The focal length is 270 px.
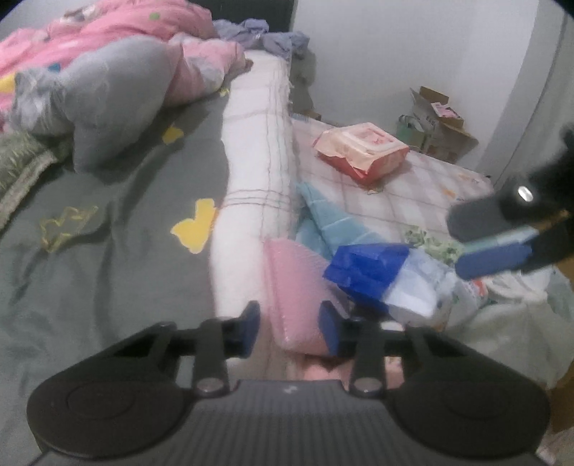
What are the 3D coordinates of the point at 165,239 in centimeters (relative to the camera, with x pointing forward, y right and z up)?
(21.2, -11.0, 0.4)

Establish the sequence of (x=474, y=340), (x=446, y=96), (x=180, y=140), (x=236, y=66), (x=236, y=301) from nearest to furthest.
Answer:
1. (x=236, y=301)
2. (x=474, y=340)
3. (x=180, y=140)
4. (x=236, y=66)
5. (x=446, y=96)

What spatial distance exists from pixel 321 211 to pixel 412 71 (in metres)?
1.895

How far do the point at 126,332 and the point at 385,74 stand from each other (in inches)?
79.65

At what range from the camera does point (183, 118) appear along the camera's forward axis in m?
0.401

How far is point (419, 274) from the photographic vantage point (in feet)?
0.534

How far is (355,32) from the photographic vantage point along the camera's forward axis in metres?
1.334

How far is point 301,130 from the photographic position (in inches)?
20.04

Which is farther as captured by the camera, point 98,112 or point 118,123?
point 118,123

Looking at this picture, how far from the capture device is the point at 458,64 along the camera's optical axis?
1366 millimetres

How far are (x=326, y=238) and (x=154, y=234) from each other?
0.167m

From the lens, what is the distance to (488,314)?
0.738 ft

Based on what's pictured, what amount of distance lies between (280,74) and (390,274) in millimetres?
767

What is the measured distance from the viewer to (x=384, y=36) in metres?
1.332

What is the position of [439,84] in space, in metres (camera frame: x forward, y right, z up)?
(1.525, 1.095, 1.198)

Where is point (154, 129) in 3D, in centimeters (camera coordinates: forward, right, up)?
(36.5, -22.7, 18.8)

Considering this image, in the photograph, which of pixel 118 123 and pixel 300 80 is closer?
pixel 118 123

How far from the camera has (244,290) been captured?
0.178m

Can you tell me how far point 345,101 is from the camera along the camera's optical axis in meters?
1.715

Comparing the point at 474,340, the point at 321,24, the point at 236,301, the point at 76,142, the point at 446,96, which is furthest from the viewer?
the point at 446,96

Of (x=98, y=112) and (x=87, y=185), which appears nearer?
(x=98, y=112)

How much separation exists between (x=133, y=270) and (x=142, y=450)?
182 mm

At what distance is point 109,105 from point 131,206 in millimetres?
137
